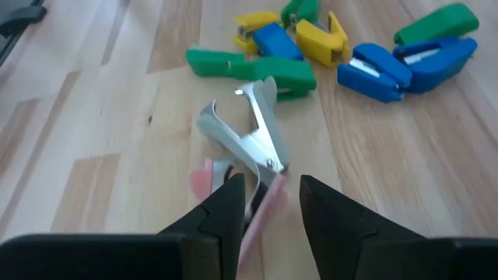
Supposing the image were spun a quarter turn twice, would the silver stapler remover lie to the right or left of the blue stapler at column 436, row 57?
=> right
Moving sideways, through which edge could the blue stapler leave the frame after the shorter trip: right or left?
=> right
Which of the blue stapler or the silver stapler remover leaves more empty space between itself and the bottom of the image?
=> the blue stapler
